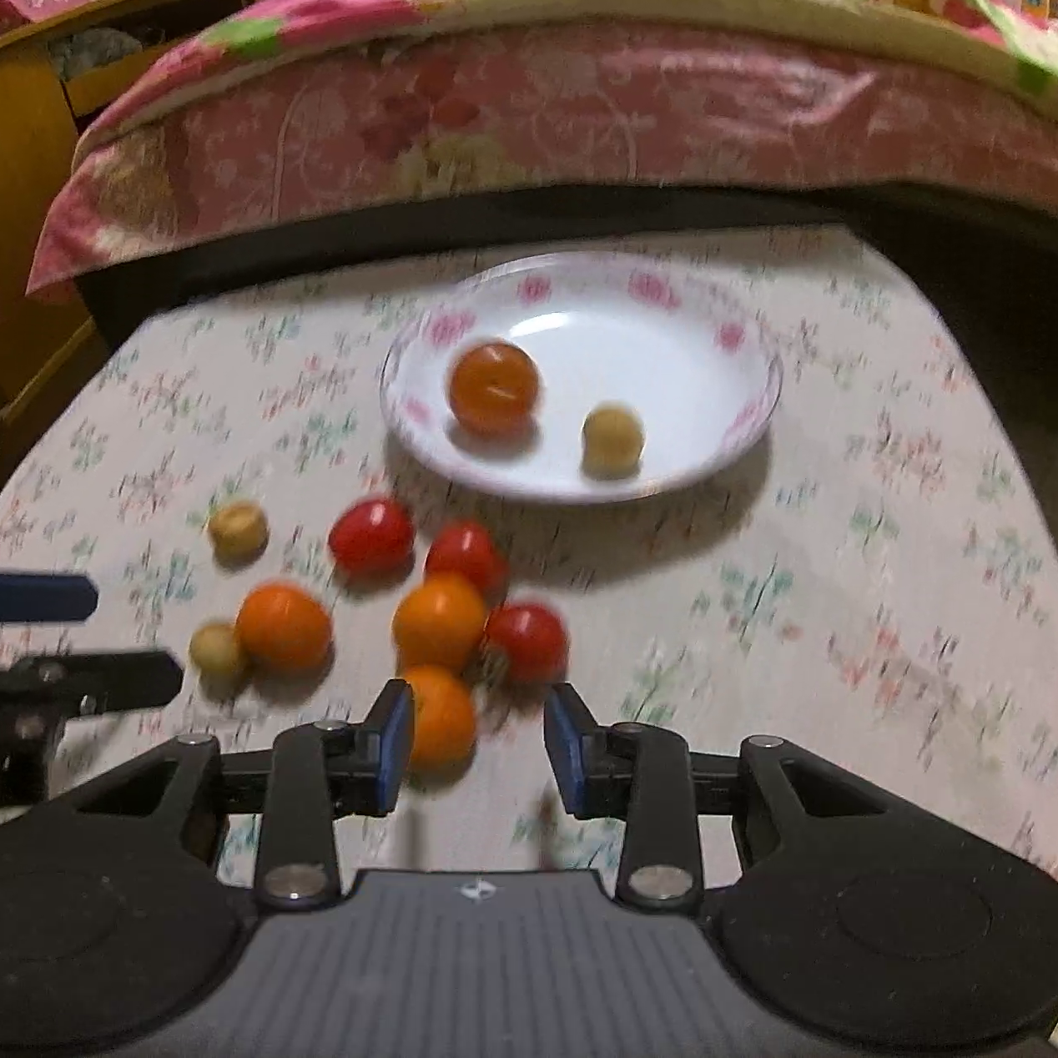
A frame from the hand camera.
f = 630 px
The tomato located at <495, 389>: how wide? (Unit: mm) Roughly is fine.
40 millimeters.
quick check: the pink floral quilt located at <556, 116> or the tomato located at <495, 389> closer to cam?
The tomato.
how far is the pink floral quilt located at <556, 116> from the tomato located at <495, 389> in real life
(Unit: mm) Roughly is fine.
217 millimeters.
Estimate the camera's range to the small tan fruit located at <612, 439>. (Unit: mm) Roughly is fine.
245 millimeters.
